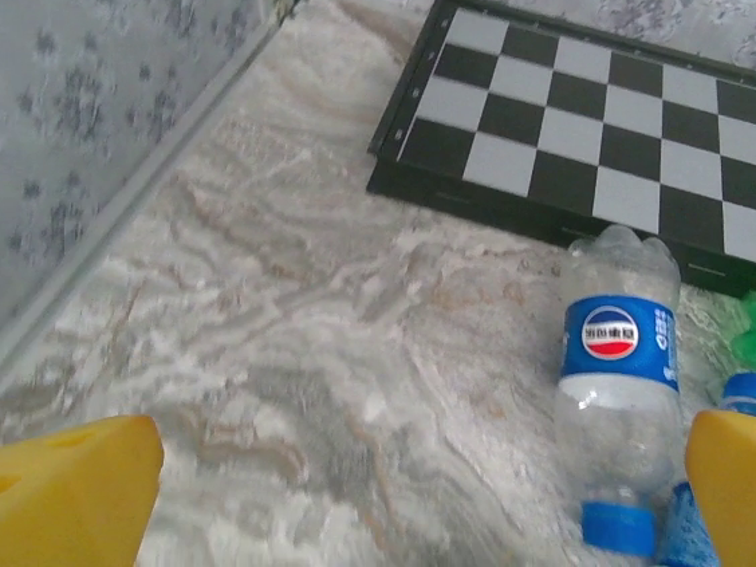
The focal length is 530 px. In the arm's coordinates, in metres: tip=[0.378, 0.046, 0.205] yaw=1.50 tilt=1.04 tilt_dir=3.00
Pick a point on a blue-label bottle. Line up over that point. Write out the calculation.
Blue-label bottle: at (619, 393)
Going straight down, the gripper lands at: (373, 538)
Gap right in the picture ≈ 0.108 m
Gap up in the picture ≈ 0.056 m
Picture right, in the arm's axes = (cos(yaw), sin(yaw)) = (cos(1.50), sin(1.50)) = (0.071, 0.997)
Picture up, in the arm's axes = (-sin(yaw), cos(yaw)) = (-0.997, 0.071)
Move = gap right * picture right + gap up * picture up = 0.108 * (0.071, 0.997) + 0.056 * (-0.997, 0.071) = (-0.048, 0.112) m
New position = tip + move = (0.378, 0.046) + (-0.048, 0.112) = (0.330, 0.158) m
Distance to move = sqrt((-0.048)^2 + 0.112^2) = 0.122 m
Lined up already (within 0.02 m)? 0.122 >= 0.02, so no
